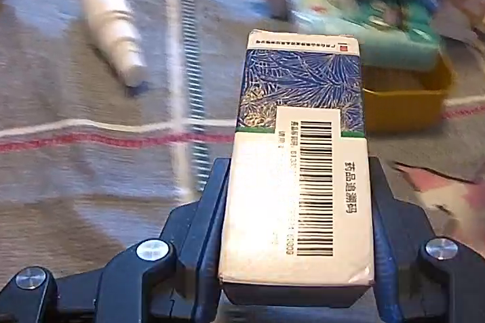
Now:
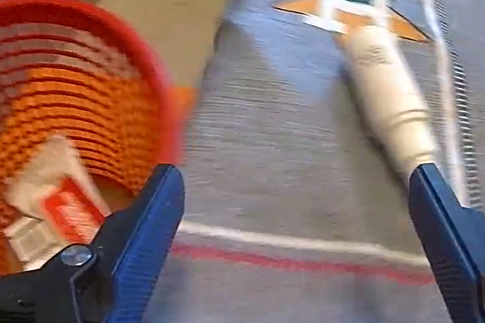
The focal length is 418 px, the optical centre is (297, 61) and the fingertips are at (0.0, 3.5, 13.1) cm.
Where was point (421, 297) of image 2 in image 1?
[131, 156]
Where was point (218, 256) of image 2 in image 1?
out of view
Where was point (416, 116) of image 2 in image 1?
[114, 16]
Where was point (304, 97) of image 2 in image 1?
[47, 35]
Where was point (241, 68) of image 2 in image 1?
[5, 28]
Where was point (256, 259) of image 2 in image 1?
out of view
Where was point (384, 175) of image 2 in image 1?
[103, 71]
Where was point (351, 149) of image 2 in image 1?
[79, 60]
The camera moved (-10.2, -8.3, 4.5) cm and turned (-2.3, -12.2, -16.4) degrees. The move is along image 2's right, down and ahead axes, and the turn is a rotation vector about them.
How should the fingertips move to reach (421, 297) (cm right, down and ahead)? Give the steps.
Same point in image 1: (131, 156)
Lens distortion: too large to triangulate
Depth ≈ 15.4 cm
Right of the camera ≈ 5.4 cm
Down from the camera ≈ 10.3 cm
From the fingertips = (right, down, depth) - fingertips = (5.4, 10.3, 15.4) - (0.0, 3.5, 13.1) = (5.4, 6.8, 2.3) cm
Is that point where the fingertips would close? no
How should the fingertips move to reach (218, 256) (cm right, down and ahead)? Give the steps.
Same point in image 1: out of view, so can't triangulate
Depth ≈ 15.2 cm
Right of the camera ≈ -3.2 cm
Down from the camera ≈ 7.9 cm
From the fingertips = (right, down, depth) - fingertips = (-3.2, 7.9, 15.2) - (0.0, 3.5, 13.1) = (-3.2, 4.4, 2.1) cm
Is that point where the fingertips would close? no
